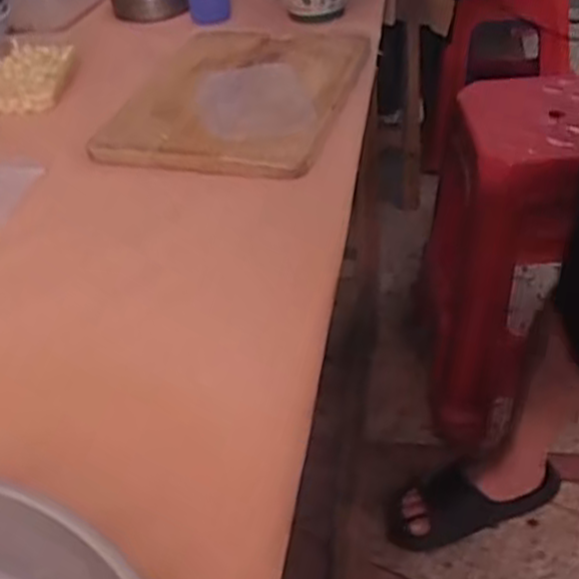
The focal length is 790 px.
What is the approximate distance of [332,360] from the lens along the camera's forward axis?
1.432m

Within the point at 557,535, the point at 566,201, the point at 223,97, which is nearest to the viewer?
the point at 223,97

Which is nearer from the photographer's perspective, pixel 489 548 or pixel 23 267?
pixel 23 267

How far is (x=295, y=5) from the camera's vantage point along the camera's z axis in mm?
1011

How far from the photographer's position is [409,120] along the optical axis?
1741 mm

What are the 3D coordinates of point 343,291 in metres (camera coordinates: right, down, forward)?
(0.098, 0.002, 1.452)

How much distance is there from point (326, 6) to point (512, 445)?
2.630 ft

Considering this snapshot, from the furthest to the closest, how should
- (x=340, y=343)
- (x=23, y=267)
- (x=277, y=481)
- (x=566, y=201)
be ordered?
1. (x=340, y=343)
2. (x=566, y=201)
3. (x=23, y=267)
4. (x=277, y=481)

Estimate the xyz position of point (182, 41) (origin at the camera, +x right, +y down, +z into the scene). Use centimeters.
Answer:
(-13.9, -32.2, 100.5)

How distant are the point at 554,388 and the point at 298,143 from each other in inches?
29.74

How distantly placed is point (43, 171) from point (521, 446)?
3.076 ft

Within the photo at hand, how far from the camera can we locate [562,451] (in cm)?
135.9

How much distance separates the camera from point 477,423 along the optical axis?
132.9 cm

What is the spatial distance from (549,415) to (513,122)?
497 millimetres

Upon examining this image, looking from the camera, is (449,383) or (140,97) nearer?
(140,97)

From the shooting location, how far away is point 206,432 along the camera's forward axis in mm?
518

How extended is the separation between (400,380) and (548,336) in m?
0.319

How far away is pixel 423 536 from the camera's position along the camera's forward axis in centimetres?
120.6

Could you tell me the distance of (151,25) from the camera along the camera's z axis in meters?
1.080

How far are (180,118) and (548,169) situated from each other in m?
0.514

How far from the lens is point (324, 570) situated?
1.131 m

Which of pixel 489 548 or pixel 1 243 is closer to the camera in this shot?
pixel 1 243

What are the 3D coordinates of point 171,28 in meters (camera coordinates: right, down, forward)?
(-0.162, -0.359, 1.061)
